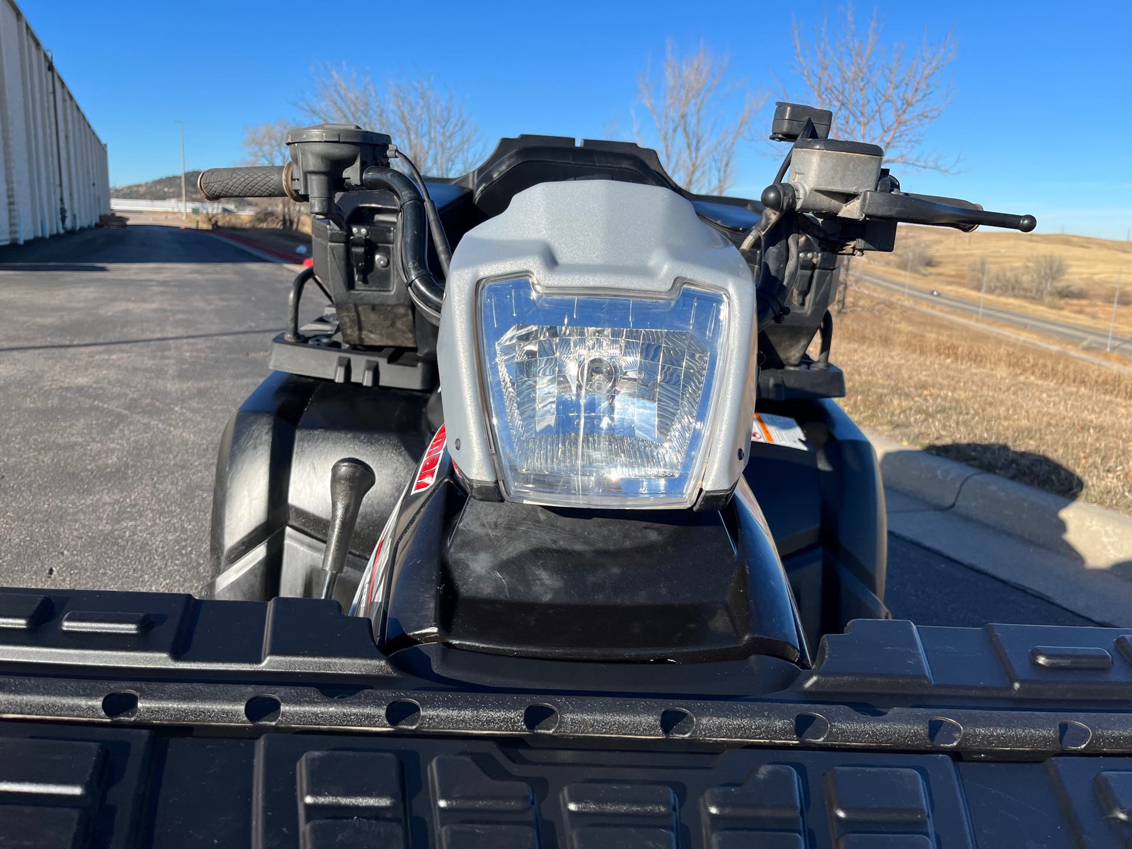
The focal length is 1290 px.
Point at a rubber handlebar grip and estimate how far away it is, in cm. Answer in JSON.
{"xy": [243, 181], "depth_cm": 140.4}
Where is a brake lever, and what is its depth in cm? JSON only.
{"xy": [937, 212], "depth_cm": 122.6}
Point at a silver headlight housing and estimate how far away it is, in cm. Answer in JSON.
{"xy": [598, 352], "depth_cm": 105.9}
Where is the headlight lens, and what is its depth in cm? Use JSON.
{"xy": [600, 392], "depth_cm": 107.1}
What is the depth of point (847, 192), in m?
1.262
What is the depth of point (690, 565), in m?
1.141
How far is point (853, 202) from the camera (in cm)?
125.2
